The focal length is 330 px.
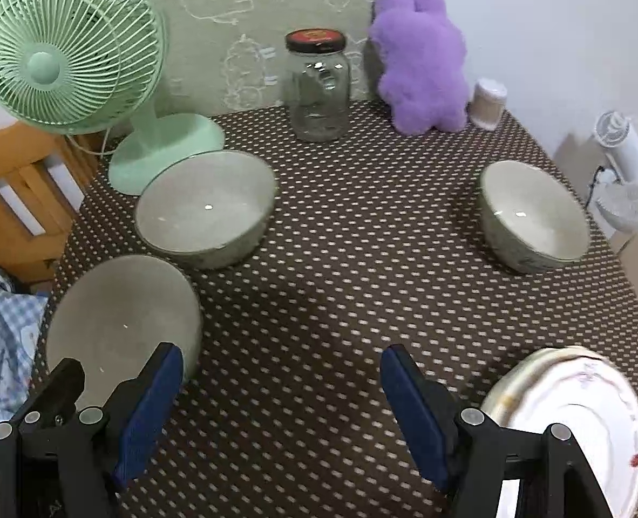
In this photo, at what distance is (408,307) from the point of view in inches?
11.04

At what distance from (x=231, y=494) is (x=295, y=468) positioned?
5.1 centimetres

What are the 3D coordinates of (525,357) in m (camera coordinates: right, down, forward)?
(0.188, 0.086, 0.248)

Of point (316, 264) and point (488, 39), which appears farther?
point (488, 39)

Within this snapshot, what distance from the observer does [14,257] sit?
0.57 metres

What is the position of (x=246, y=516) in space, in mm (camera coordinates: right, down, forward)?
(-45, 182, 179)

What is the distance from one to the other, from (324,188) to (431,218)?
0.12 metres

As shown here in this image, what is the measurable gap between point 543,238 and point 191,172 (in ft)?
1.21

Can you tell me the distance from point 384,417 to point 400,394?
149 millimetres

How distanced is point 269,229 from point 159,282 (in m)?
0.14

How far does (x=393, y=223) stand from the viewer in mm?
336

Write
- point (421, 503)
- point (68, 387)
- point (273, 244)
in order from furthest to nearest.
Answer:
point (273, 244)
point (421, 503)
point (68, 387)

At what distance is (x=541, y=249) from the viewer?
295 millimetres

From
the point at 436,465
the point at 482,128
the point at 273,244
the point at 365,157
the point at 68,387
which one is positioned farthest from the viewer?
the point at 482,128

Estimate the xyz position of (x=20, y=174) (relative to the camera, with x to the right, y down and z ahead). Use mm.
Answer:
(-542, -162, 413)

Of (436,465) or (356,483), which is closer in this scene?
(436,465)

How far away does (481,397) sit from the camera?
0.754 feet

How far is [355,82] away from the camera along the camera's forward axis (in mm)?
477

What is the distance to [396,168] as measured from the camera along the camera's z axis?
0.39 metres

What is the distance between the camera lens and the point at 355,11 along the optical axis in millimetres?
379

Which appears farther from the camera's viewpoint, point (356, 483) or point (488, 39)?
point (488, 39)

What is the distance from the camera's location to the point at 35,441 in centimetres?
5.4

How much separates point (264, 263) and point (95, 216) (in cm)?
23.6
